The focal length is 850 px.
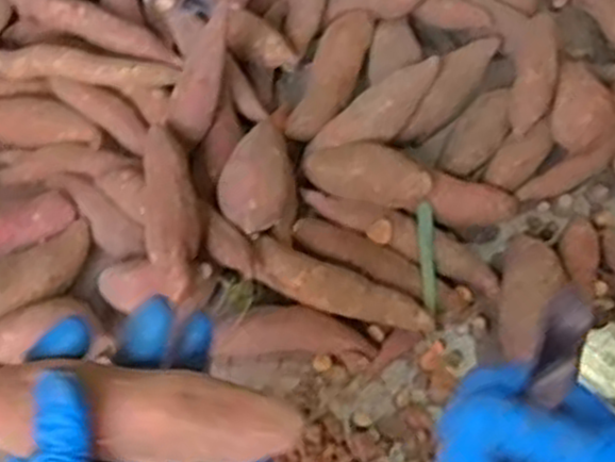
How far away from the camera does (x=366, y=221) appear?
0.61 meters

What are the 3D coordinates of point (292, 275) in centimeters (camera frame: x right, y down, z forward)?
(-1.1, 2.9, 57.1)

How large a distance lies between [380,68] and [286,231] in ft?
0.56

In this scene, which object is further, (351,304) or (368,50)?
(368,50)

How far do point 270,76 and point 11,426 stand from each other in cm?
42.9

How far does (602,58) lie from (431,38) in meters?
0.14

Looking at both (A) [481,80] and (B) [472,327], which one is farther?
(A) [481,80]

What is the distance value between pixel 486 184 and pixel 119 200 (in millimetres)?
262

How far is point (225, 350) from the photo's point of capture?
22.46 inches

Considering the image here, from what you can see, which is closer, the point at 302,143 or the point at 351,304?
the point at 351,304

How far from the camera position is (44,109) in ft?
2.07

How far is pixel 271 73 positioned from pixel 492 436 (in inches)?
15.99

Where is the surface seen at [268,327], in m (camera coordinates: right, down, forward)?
(-0.027, 0.064, 0.572)

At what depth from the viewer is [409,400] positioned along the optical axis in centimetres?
56.9

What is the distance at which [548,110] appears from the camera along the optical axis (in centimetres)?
63.6

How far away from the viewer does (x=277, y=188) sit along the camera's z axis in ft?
1.89

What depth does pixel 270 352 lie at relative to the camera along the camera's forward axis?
0.57 metres

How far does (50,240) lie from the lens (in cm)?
58.5

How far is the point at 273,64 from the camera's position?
639mm

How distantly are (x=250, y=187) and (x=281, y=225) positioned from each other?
43mm

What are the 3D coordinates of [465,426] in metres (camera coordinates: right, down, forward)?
(0.061, 0.075, 0.336)
